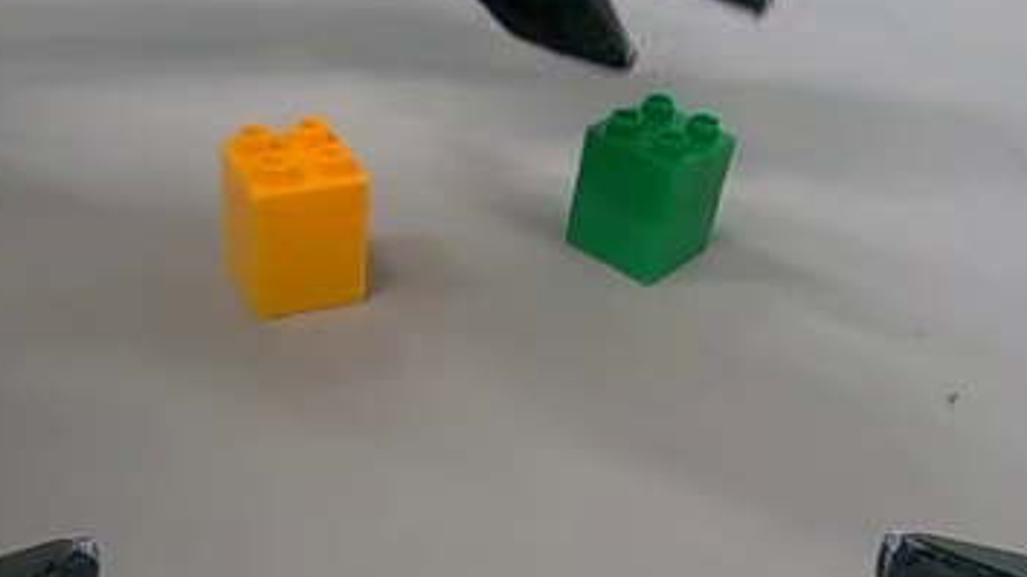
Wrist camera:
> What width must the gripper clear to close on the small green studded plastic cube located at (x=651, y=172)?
Approximately 4.2 centimetres.
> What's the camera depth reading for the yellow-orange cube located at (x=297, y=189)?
Approximately 28.5 centimetres.
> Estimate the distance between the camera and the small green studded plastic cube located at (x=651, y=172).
Approximately 31.5 centimetres.
